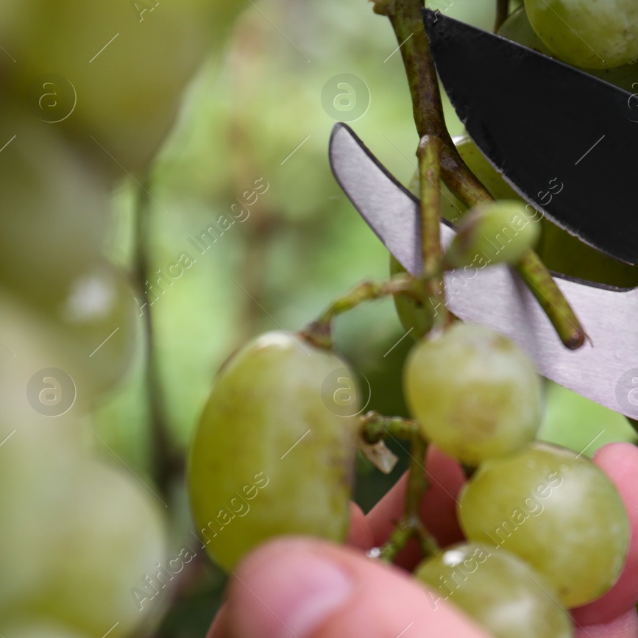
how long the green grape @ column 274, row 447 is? about 2.2 cm
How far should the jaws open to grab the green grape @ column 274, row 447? about 1.5 cm
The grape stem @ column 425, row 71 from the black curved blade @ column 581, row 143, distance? about 2.1 cm
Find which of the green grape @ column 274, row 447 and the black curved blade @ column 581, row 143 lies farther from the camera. the black curved blade
